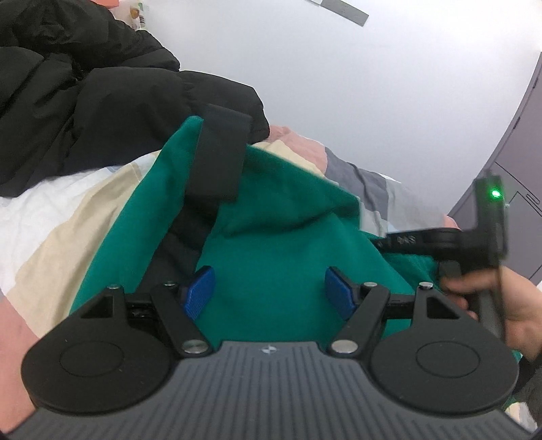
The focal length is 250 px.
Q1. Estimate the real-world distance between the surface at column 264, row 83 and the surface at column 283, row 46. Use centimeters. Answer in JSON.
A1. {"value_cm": 25.4}

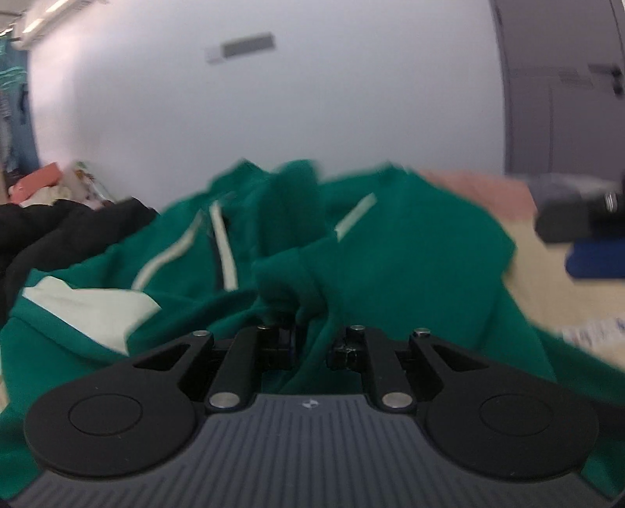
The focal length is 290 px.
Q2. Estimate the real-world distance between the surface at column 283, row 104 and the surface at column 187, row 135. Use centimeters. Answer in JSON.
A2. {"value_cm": 51.3}

